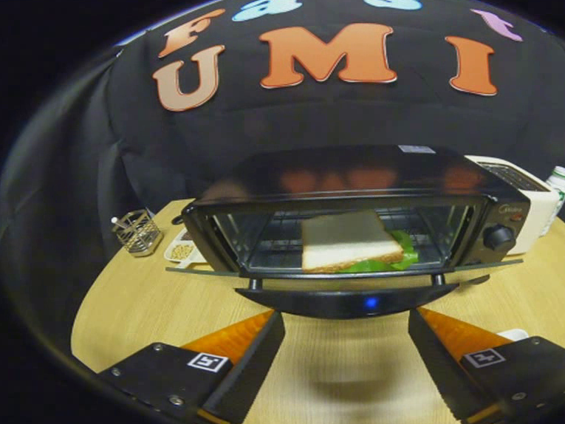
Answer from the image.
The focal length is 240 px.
Distance (the surface at (535, 136), the surface at (282, 209)):
87.4 cm
the surface at (535, 136) distance from viewpoint:
42.3 cm
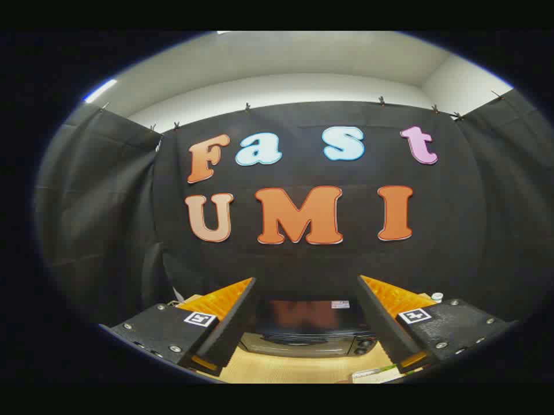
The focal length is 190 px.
Distance (the surface at (381, 150), the surface at (441, 141)):
39.0 cm
the surface at (441, 141) distance from viewpoint:
63.7 cm
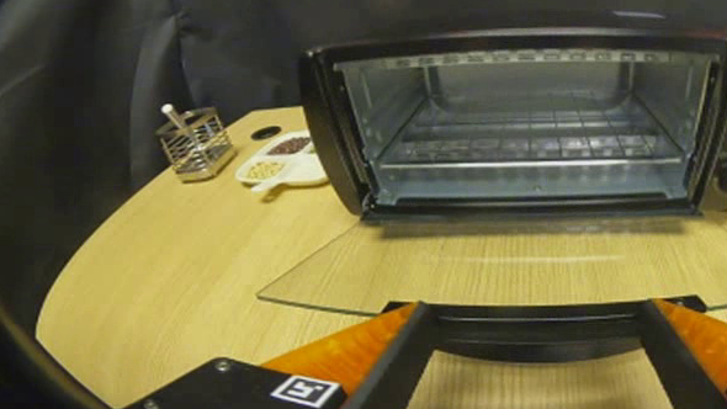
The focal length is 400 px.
Distance (the surface at (682, 322), the surface at (560, 279)):
17.3 cm
the surface at (682, 322) distance from viewpoint:
10.0 cm
